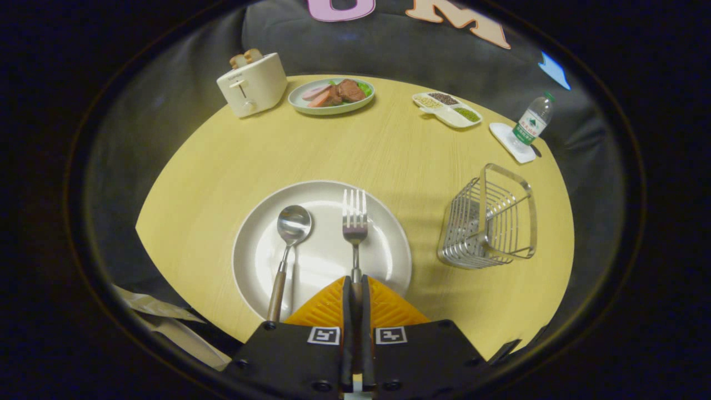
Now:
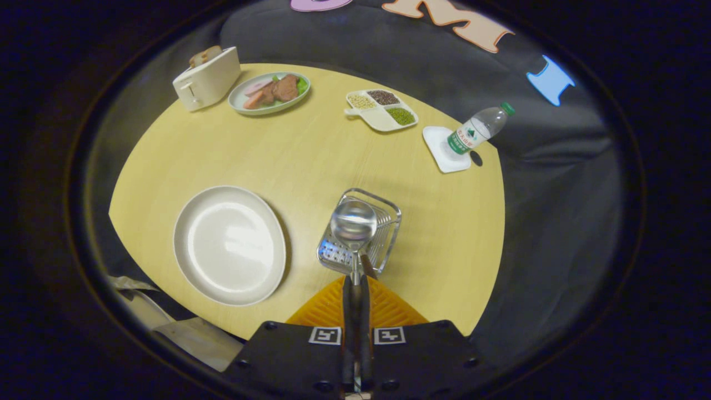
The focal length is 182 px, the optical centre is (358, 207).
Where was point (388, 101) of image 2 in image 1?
[450, 102]
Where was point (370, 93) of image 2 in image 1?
[431, 95]
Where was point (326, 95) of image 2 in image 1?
[391, 97]
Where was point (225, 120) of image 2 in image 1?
[287, 123]
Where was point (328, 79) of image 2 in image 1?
[383, 84]
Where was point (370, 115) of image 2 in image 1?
[443, 113]
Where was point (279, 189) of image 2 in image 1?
[379, 186]
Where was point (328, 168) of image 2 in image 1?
[426, 163]
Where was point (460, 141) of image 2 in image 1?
[525, 131]
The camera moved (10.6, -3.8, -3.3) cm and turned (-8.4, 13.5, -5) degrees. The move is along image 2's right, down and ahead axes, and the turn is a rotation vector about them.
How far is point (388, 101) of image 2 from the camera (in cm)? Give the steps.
Match in image 1: (450, 102)
Lens distortion: too large to triangulate
Depth by eye ≈ 38.8 cm
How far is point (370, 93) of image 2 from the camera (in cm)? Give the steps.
Match in image 1: (431, 95)
Lens distortion: too large to triangulate
Depth by eye ≈ 38.2 cm
